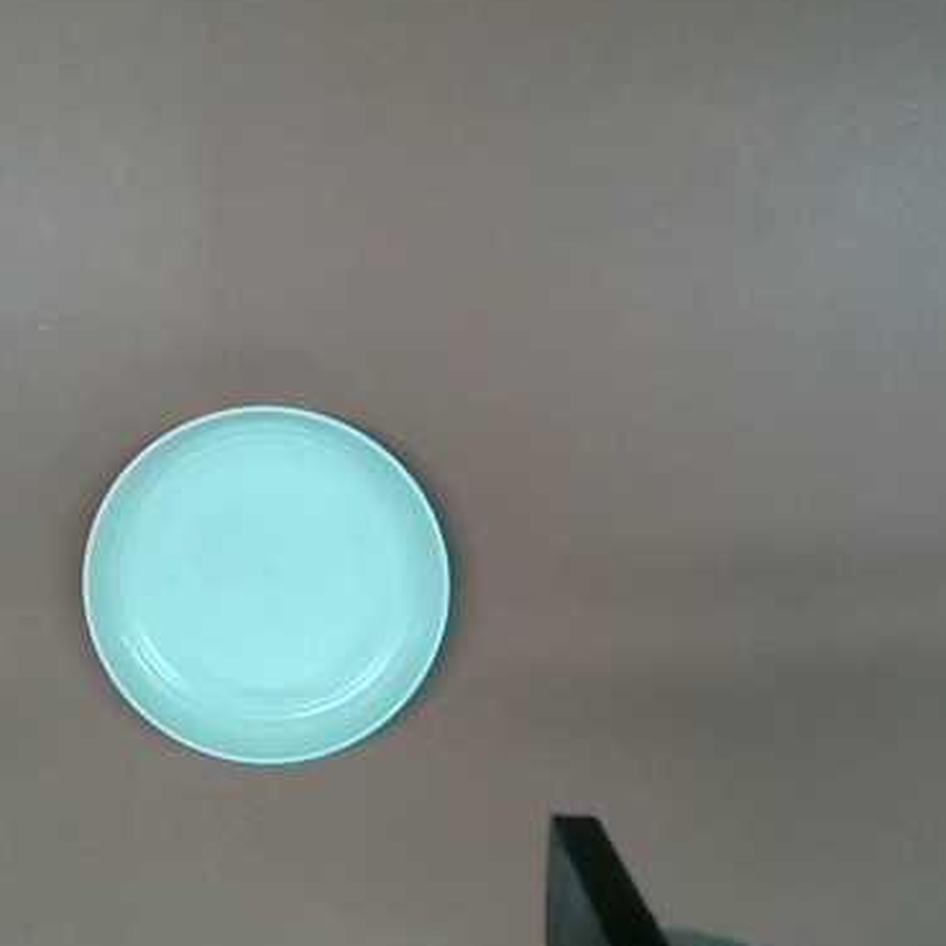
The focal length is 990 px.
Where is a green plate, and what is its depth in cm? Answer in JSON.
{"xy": [267, 586], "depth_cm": 55.5}
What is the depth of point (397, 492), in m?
0.537
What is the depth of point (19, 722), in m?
0.577
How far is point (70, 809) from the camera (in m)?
0.584
